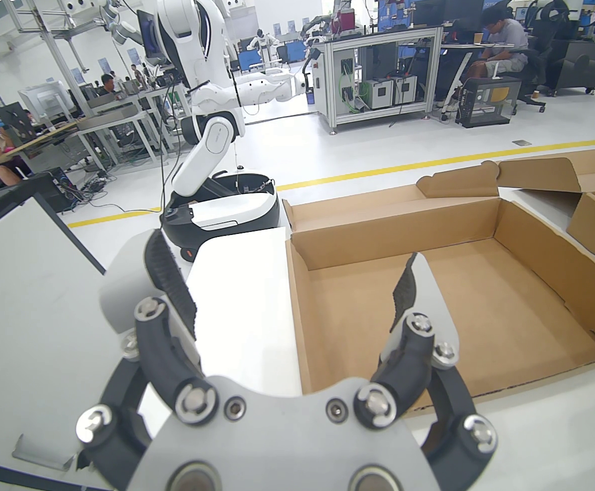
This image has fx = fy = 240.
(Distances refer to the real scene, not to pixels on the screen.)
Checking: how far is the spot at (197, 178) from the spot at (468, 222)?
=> 51.0 inches
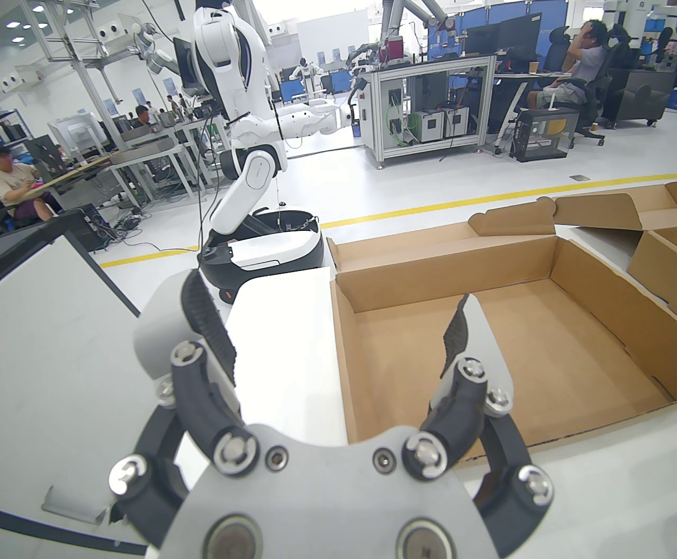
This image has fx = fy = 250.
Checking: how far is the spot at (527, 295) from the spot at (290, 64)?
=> 214.4 inches
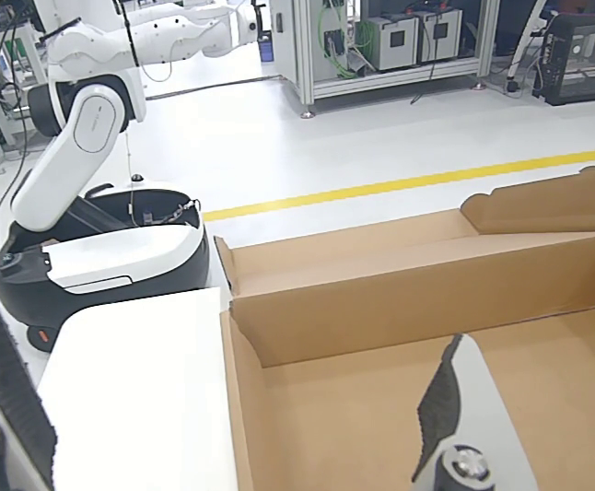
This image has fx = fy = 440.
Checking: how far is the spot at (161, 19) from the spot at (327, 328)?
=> 36.8 inches
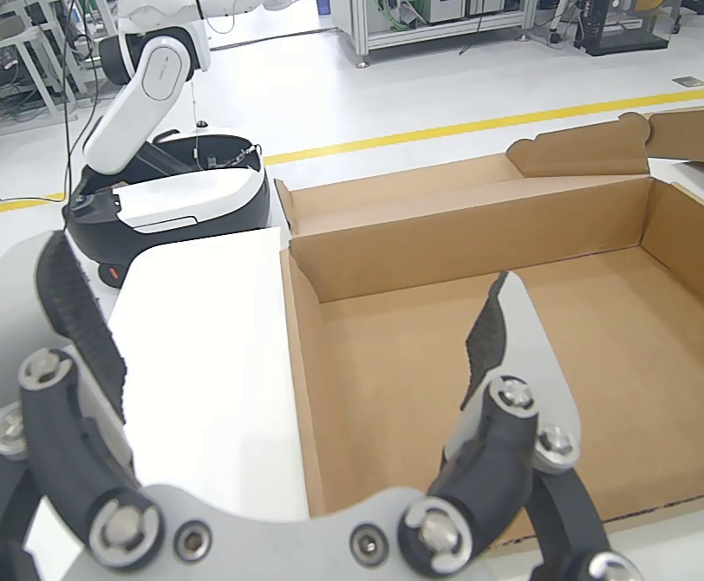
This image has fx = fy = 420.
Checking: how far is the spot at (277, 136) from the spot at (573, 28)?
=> 89.7 inches
